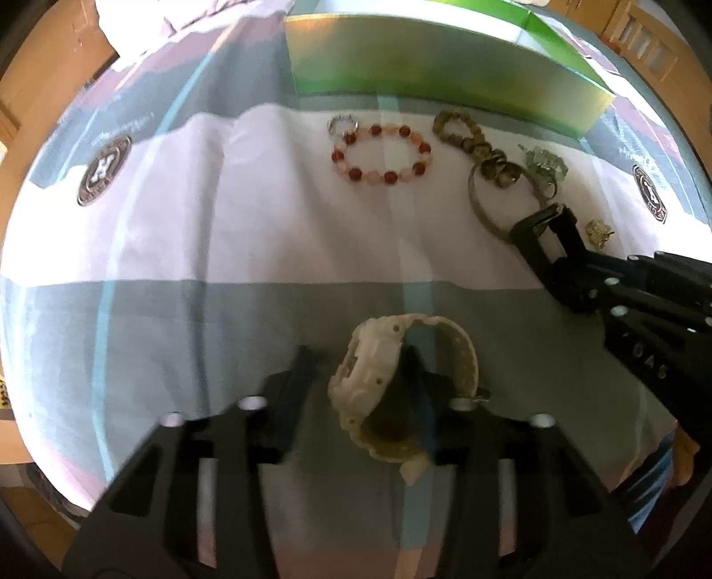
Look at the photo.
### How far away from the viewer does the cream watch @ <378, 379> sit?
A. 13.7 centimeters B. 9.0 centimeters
B. 9.0 centimeters

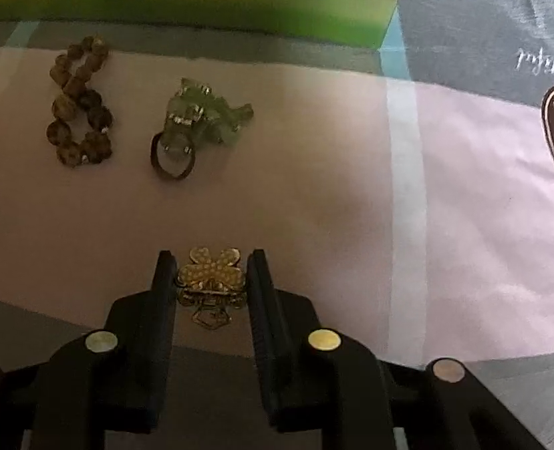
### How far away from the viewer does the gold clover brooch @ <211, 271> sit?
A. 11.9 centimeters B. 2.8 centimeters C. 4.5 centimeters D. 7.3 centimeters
A. 11.9 centimeters

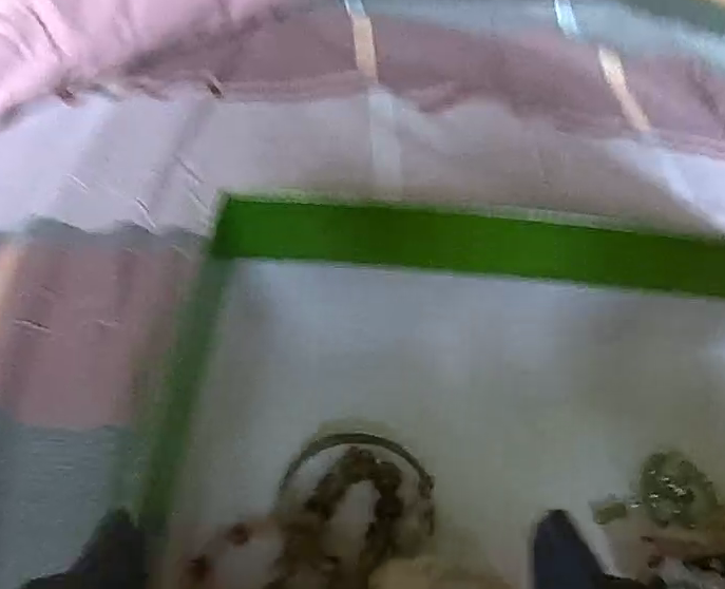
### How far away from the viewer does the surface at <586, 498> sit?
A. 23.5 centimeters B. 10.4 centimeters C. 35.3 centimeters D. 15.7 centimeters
A. 23.5 centimeters

